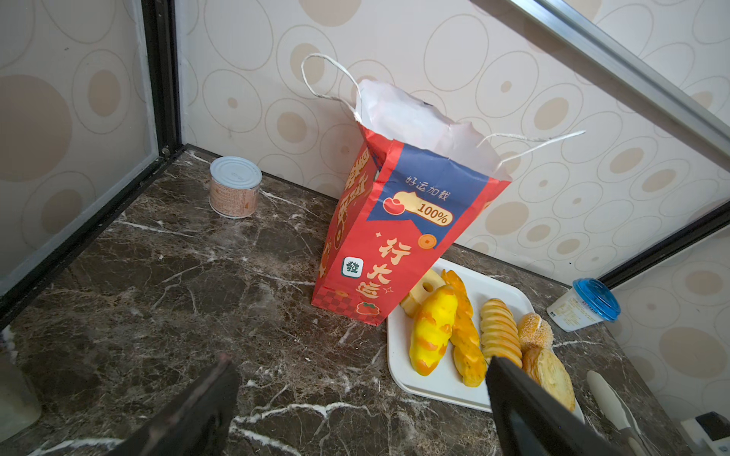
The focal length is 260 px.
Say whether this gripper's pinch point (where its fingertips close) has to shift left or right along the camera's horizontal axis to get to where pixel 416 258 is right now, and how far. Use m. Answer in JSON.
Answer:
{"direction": "right", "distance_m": 0.066}

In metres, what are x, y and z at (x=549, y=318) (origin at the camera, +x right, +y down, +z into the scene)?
(0.454, 0.204, 0.614)

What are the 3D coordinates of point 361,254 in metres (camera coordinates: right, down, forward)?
(-0.001, 0.030, 0.305)

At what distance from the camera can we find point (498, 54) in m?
0.427

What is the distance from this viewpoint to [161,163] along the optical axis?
49.1cm

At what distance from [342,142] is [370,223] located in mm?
299

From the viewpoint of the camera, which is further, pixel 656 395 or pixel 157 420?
pixel 656 395

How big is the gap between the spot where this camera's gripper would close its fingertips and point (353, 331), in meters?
0.302

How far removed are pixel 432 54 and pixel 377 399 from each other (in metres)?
0.501

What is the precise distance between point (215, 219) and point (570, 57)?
0.638m

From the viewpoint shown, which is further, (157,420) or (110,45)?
(110,45)

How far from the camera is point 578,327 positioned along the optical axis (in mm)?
585

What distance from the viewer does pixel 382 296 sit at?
35.0 centimetres

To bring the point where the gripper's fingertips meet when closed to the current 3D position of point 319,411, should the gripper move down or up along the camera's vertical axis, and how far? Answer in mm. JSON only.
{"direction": "down", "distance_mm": 150}

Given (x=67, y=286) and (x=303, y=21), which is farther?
(x=303, y=21)

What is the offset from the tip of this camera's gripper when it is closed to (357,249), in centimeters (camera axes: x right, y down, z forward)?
(-0.5, -2.7, 20.8)

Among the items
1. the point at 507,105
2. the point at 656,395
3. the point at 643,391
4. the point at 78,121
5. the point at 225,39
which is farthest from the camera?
the point at 656,395

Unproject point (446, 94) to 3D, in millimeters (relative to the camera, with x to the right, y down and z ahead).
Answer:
(157, -229, 470)

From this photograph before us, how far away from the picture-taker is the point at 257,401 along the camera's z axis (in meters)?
0.281

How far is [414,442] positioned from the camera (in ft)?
1.046

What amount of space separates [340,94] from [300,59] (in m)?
0.082

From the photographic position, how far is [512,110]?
1.593 ft

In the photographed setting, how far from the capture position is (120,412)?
0.767 ft

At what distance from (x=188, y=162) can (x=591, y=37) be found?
2.235 ft

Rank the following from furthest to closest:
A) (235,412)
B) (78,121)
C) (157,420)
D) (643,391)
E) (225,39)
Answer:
1. (643,391)
2. (225,39)
3. (78,121)
4. (235,412)
5. (157,420)

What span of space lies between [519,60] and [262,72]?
44.2cm

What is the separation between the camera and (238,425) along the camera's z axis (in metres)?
0.261
